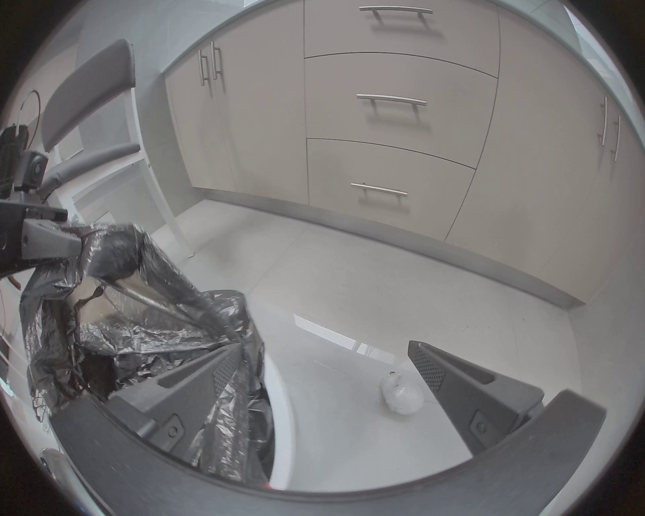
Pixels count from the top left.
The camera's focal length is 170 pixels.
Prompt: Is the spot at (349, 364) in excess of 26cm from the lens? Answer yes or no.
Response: Yes

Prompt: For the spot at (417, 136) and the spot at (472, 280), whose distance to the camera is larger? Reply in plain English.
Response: The spot at (472, 280) is more distant.

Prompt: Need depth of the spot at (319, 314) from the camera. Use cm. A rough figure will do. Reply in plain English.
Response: Depth: 42cm.

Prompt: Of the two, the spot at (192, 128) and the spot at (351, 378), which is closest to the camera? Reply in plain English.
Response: the spot at (351, 378)

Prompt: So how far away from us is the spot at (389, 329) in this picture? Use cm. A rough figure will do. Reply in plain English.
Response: I'd say 39cm.

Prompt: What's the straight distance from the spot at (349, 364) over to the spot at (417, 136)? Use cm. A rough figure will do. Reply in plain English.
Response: It's about 53cm.

